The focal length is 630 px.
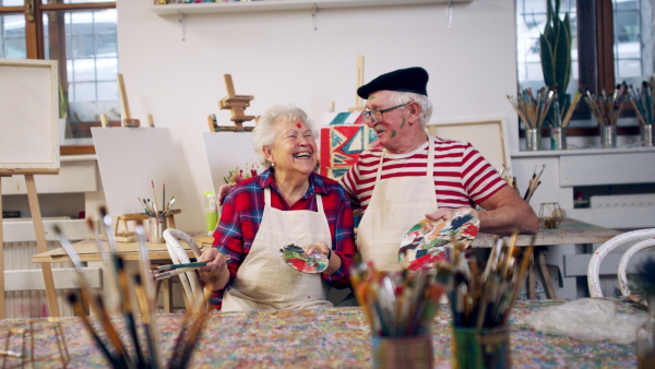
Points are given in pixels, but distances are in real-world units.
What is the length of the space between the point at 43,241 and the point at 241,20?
1.66 meters

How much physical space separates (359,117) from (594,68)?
1571 millimetres

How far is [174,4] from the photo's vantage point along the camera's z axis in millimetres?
3553

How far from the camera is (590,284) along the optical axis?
1.77 meters

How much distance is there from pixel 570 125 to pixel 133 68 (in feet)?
8.71

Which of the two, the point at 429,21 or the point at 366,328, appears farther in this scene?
the point at 429,21

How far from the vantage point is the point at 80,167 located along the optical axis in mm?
3746

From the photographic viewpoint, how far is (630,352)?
121 cm

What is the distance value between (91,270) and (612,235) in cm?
286

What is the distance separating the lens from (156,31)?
373cm

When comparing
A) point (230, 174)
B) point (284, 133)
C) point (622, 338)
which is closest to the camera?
point (622, 338)

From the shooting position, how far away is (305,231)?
7.64 feet

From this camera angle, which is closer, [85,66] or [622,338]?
[622,338]

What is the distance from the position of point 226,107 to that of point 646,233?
89.2 inches

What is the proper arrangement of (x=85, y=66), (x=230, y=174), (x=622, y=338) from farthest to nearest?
(x=85, y=66) → (x=230, y=174) → (x=622, y=338)

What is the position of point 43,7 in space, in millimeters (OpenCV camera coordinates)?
(-1753, -1094, 3855)

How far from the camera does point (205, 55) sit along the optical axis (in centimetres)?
372

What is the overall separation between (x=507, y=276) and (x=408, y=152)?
153cm

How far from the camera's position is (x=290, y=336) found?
1357 millimetres

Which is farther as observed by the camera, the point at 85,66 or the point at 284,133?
the point at 85,66

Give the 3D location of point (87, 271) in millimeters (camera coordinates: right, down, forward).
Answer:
(-1415, 513, 3693)

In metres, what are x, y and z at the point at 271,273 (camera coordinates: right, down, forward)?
(-0.20, 0.32, 2.27)

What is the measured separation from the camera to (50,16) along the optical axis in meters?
3.89
